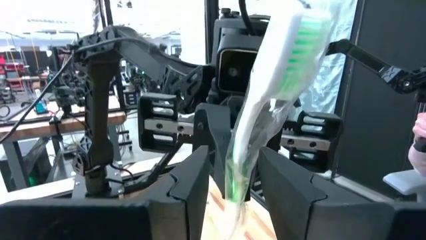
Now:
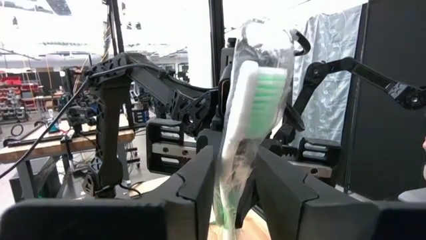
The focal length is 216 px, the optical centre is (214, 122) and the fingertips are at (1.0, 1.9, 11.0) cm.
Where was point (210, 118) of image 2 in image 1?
[205, 92]
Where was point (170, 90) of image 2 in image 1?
[161, 65]
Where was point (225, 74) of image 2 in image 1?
[223, 43]
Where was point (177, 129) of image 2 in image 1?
[171, 103]
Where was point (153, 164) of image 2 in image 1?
[145, 141]
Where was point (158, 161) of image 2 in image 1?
[150, 139]
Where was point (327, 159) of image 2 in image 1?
[324, 132]
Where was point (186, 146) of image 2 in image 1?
[181, 121]
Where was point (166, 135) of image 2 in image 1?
[158, 111]
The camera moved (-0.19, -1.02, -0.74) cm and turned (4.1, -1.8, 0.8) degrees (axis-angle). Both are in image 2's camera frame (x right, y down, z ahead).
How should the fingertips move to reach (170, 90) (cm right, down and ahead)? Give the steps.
In image 1: (161, 65)
Lens distortion: small
Corrected for the turn = (161, 65) rotated by (-4.1, 1.8, -0.8) degrees = (168, 82)
Disparity in y = 82 - 90 = -8 px, too small to triangulate
Depth by eye: about 34.4 cm
Right of the camera = (x - centre x) * depth / focal length = (170 - 214) * 34.4 / 216 = -7.0 cm
Down from the camera = (y - centre y) * depth / focal length = (90 - 122) * 34.4 / 216 = -5.1 cm
Offset = (right, down, depth) - fingertips = (-7.0, -5.1, 34.4) - (1.0, 1.9, 11.0) = (-8.0, -7.0, 23.4) cm
Is that point where the fingertips would close? no
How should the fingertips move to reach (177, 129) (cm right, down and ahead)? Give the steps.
In image 1: (171, 103)
Lens distortion: small
Corrected for the turn = (171, 103) rotated by (-4.1, 1.8, -0.8) degrees = (178, 119)
Disparity in y = 119 - 129 = -10 px
Pixels from centre = 119 - 122 = -3 px
Depth = (focal length * move down - pixels from centre * move ahead) / disparity = (216 * (-1.02) - (-3) * (-0.74)) / (-10) = (-220.32 - 2.22) / (-10) = -222.54 / (-10) = 22.3 cm
Right of the camera = (x - centre x) * depth / focal length = (177 - 214) * 22.3 / 216 = -3.8 cm
Down from the camera = (y - centre y) * depth / focal length = (129 - 122) * 22.3 / 216 = 0.7 cm
Offset = (right, down, depth) - fingertips = (-3.8, 0.7, 22.3) - (1.0, 1.9, 11.0) = (-4.8, -1.2, 11.3) cm
Is that point where the fingertips would close? no
